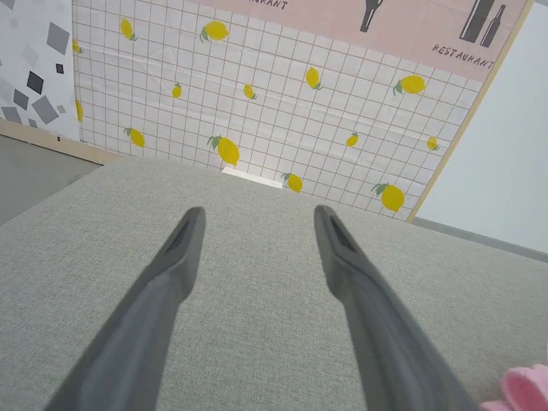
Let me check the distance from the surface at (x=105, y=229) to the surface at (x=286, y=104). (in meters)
About 0.713m, straight-line.
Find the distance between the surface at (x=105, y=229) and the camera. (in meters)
0.295m.
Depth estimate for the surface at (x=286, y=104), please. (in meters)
I'd estimate 0.878m.
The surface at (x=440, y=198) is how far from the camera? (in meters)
It's about 1.170m away.
